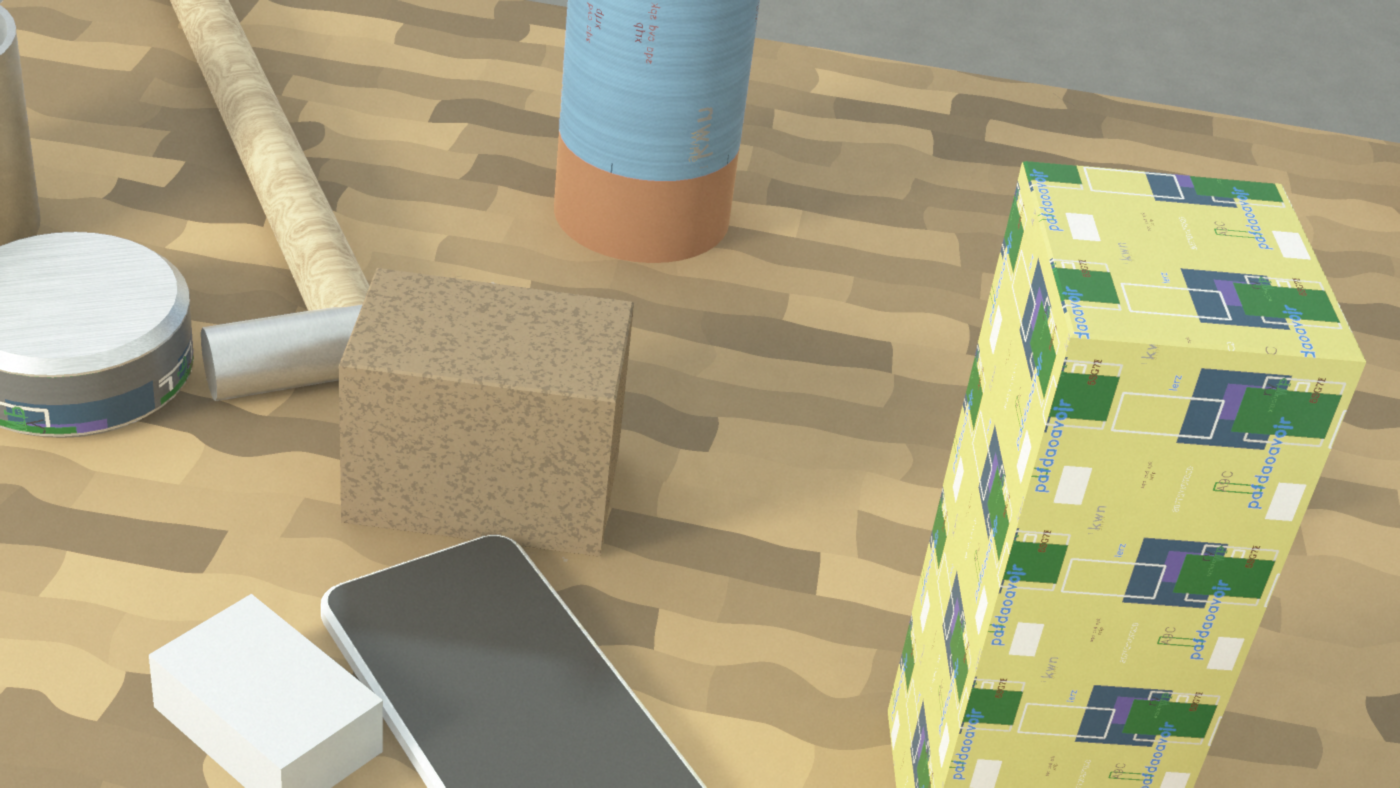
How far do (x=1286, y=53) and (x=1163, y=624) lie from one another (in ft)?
9.461

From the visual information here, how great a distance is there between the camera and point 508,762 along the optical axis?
1.811ft

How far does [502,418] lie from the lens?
60.3 cm

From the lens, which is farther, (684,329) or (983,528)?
(684,329)

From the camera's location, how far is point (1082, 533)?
1.469ft

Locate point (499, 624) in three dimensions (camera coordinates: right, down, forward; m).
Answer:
(-0.064, 0.073, 0.596)

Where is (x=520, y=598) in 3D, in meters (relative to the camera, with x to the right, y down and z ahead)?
(-0.058, 0.066, 0.606)

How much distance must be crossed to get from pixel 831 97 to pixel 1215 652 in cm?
48.8

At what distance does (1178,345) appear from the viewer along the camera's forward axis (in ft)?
1.358

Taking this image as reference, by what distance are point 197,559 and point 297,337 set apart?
9.7 cm

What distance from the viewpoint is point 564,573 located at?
2.065 feet

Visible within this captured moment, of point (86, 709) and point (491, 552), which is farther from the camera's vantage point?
point (491, 552)

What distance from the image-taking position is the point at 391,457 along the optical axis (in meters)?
0.617

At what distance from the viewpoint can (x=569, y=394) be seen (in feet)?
1.954

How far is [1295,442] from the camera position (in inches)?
16.96

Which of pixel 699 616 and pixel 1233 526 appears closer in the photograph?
pixel 1233 526

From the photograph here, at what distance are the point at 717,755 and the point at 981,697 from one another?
11.8cm
